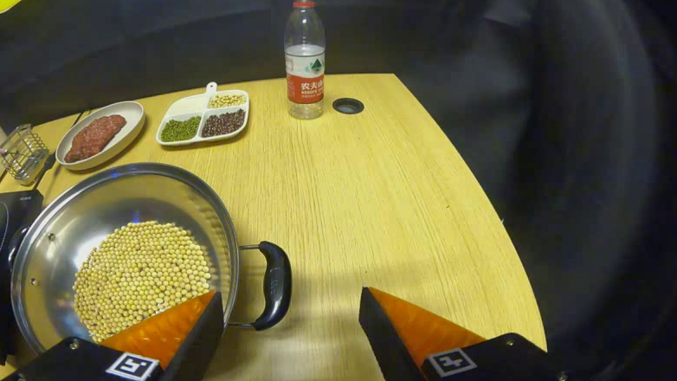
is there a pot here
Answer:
Yep
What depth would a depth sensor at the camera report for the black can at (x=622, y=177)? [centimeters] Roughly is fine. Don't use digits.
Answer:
Black can not visible
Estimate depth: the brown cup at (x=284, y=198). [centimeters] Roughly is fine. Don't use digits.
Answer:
Not found
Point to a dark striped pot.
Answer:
Can't see any dark striped pot
